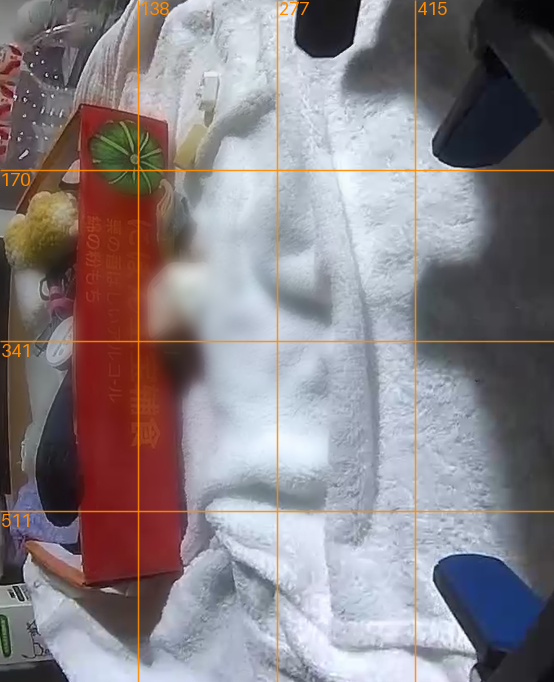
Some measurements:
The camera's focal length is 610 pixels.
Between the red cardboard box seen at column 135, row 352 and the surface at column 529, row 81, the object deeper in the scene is the red cardboard box seen at column 135, row 352.
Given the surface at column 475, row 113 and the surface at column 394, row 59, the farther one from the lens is the surface at column 394, row 59.
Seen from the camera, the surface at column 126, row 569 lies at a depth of 34.7 centimeters.
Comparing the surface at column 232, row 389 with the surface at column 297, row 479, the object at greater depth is the surface at column 232, row 389.
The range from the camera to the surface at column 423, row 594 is 20.8 centimeters.
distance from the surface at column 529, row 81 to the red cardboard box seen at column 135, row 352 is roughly 32.5 centimeters
